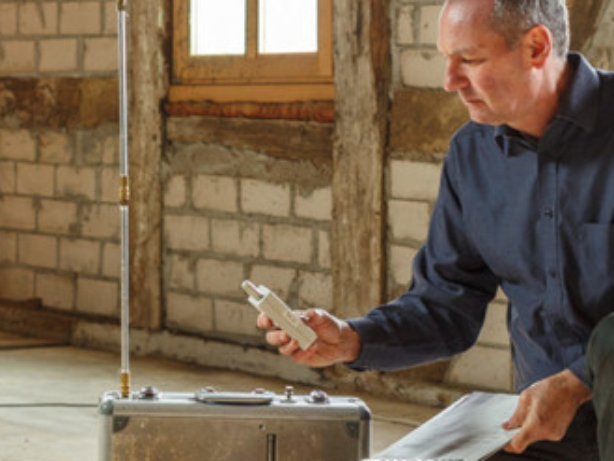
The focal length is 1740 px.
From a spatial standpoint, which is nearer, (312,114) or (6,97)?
(312,114)

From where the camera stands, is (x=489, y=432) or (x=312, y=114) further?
(x=312, y=114)

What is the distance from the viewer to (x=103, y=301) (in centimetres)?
713

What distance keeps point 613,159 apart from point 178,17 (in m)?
3.97

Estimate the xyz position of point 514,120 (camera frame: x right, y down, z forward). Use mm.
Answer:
(364, -194, 3052)

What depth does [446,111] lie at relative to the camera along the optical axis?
5735 mm

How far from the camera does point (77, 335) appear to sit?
23.6 feet

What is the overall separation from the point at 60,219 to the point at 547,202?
4.56 metres

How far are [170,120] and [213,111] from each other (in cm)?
25

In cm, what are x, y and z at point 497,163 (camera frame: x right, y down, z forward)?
(34, -12, 315)

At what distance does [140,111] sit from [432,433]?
3958 millimetres

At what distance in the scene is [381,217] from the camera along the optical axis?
19.5 feet

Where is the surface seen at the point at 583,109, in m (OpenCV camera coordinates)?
(0.48, -0.21, 3.03)

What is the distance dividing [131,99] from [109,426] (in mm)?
3541

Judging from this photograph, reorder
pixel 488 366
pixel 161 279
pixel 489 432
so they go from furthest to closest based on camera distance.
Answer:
pixel 161 279, pixel 488 366, pixel 489 432

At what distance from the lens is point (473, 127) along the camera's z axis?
10.5 feet

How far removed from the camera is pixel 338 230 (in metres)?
6.07

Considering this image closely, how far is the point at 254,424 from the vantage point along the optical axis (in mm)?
3391

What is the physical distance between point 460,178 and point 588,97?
1.02 ft

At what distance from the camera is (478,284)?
328 cm

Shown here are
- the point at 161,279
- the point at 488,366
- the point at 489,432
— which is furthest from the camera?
the point at 161,279

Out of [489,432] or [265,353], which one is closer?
[489,432]

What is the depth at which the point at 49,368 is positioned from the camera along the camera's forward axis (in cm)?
655
